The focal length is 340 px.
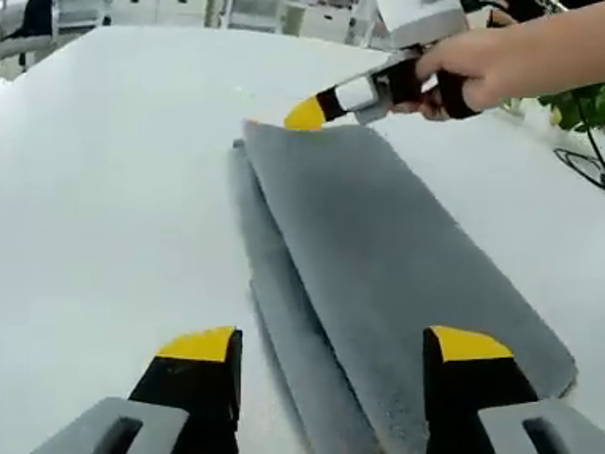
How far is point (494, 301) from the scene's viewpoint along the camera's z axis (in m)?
0.228

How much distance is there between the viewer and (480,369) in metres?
0.080

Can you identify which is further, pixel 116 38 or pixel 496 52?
pixel 116 38

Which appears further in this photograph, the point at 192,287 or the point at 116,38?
the point at 116,38

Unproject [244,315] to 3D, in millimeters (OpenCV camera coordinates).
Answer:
(-37, 56, 204)

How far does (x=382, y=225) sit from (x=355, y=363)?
0.436ft

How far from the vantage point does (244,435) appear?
0.146m

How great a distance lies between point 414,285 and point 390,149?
8.15 inches

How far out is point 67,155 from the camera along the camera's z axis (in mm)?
285

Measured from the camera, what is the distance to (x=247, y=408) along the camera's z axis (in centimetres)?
15.8

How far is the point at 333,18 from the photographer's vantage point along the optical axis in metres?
2.391

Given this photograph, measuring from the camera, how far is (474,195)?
369mm

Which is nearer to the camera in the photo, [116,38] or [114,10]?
[116,38]

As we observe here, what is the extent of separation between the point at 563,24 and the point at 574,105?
61.0cm

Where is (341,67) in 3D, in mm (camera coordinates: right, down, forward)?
(87, -380, 733)

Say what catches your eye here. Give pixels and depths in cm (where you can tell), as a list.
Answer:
- grey towel [376,269]: 24.0 cm
- white table [43,208]

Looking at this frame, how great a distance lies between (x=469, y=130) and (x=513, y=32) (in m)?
0.431

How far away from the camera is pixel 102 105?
381 millimetres
